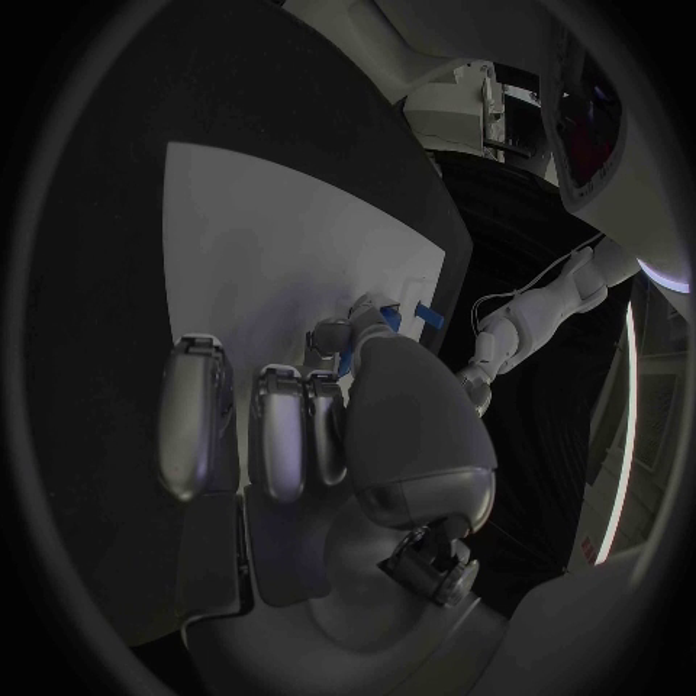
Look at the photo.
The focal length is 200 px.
How far is the spot at pixel (373, 158) from me, looking through this camera in centimeters? -> 13.1 cm
How distant is the spot at pixel (283, 280) from the spot at pixel (451, 300) in centimeters? -> 55.9 cm
Compared with the spot at pixel (237, 357), is the spot at pixel (415, 325) farther from the camera? -> yep
I need to know: is the spot at pixel (197, 212) over 2.9 cm from the camera? -> yep
Looking at this photo, what's the depth of the spot at pixel (283, 280) in centimeters? -> 11.4 cm
The spot at pixel (415, 325) to the spot at pixel (237, 357), how far in centimeters? -> 28.3 cm
Is the spot at pixel (451, 300) at less than 40 cm from the camera? -> nope
